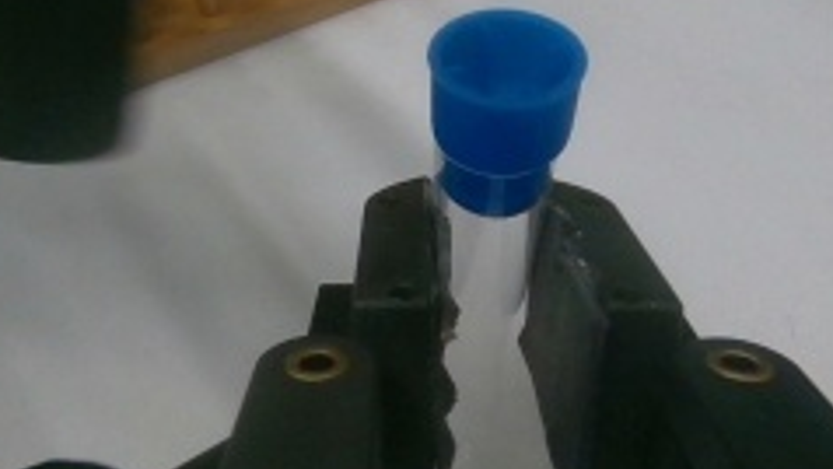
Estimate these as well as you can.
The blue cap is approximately 0.5 inches in width.
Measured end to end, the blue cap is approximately 0.8 inches.
